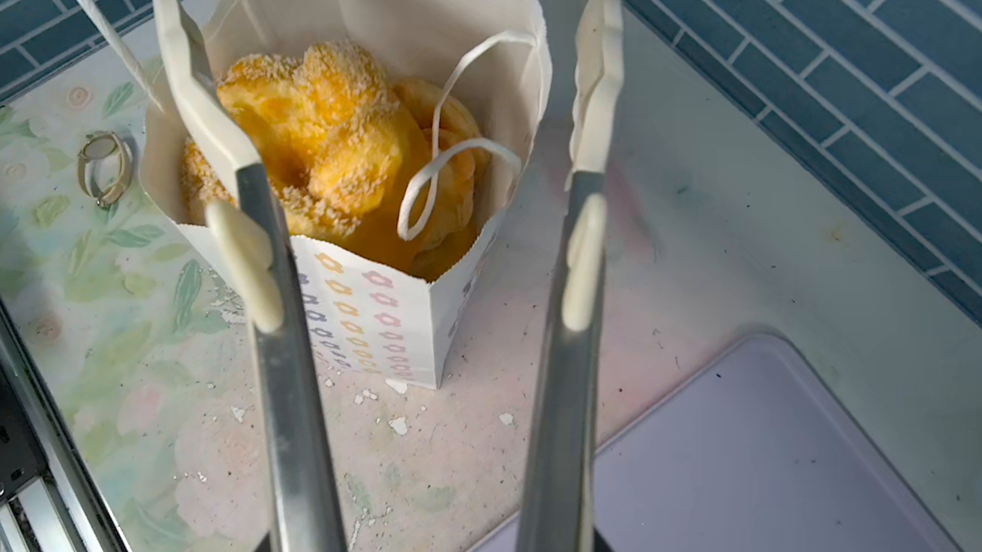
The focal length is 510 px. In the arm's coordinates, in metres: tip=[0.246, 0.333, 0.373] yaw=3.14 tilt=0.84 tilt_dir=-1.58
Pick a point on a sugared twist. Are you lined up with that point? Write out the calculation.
Sugared twist: pixel (313, 127)
Where the gripper would land if lowered vertically: (412, 486)
Error right in the picture ~ -0.054 m
Error up in the picture ~ 0.173 m
Picture right, in the arm's axes = (cos(yaw), sin(yaw)) = (cos(3.14), sin(3.14)) = (-1.000, 0.002)
Picture up, in the arm's axes = (-sin(yaw), cos(yaw)) = (-0.002, -1.000)
Move = error right * picture right + error up * picture up = -0.054 * (-1.000, 0.002) + 0.173 * (-0.002, -1.000) = (0.054, -0.173) m
Target = tip + move = (0.246, 0.333) + (0.054, -0.173) = (0.300, 0.160) m
Distance to move = sqrt(0.054**2 + (-0.173)**2) = 0.181 m
Lined up (within 0.02 m)? 0.181 >= 0.02, so no
